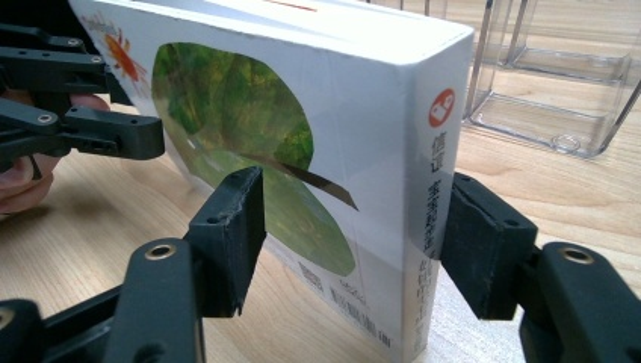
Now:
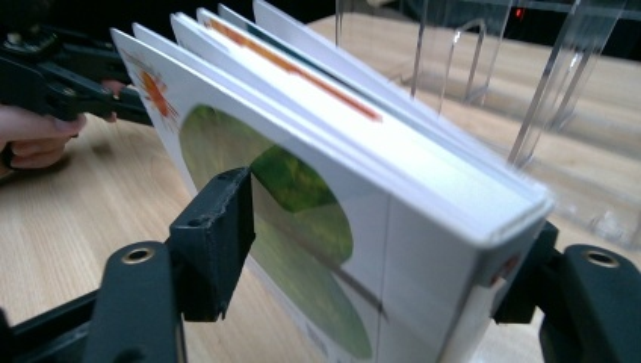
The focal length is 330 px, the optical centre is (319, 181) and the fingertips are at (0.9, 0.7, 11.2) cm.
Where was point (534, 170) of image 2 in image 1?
[494, 104]
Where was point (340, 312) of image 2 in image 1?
[321, 227]
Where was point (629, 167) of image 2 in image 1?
[581, 89]
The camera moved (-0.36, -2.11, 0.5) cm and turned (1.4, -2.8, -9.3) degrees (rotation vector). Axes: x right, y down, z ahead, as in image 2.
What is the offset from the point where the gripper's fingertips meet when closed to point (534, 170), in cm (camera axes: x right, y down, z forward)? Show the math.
Same point in image 1: (494, 104)
Lens distortion: small
With the camera's turn undone = (494, 104) rotated by (-1.4, 2.8, 9.3) degrees = (524, 142)
Disparity in y = 142 − 170 = -28 px
Pixels from centre = 142 − 181 = -39 px
Depth = (focal length × move down − pixels from centre × move ahead) / disparity = (330 × (-2.11) − (-39) × 0.5) / (-28) = (-696.3 − (-19.5)) / (-28) = -676.8 / (-28) = 24.2 cm
Right of the camera = (x − centre x) × depth / focal length = (534 − 319) × 24.2 / 330 = 15.8 cm
Down from the camera = (y − centre y) × depth / focal length = (170 − 181) × 24.2 / 330 = -0.8 cm
Offset = (right, down, depth) − fingertips = (15.8, -0.8, 24.2) − (0.9, 0.7, 11.2) = (14.9, -1.5, 13.0) cm
Between the fingers? no
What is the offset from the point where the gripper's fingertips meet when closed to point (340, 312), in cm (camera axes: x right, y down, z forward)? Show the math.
Same point in image 1: (321, 227)
Lens distortion: small
With the camera's turn undone = (321, 227) rotated by (-1.4, 2.8, 9.3) degrees = (329, 236)
Disparity in y = 236 − 312 = -76 px
Pixels from centre = 236 − 181 = 55 px
Depth = (focal length × move down − pixels from centre × move ahead) / disparity = (330 × (-2.11) − 55 × 0.5) / (-76) = (-696.3 − 27.5) / (-76) = -723.8 / (-76) = 9.5 cm
Right of the camera = (x − centre x) × depth / focal length = (340 − 319) × 9.5 / 330 = 0.6 cm
Down from the camera = (y − centre y) × depth / focal length = (312 − 181) × 9.5 / 330 = 3.8 cm
Offset = (right, down, depth) − fingertips = (0.6, 3.8, 9.5) − (0.9, 0.7, 11.2) = (-0.3, 3.1, -1.7) cm
Between the fingers? no
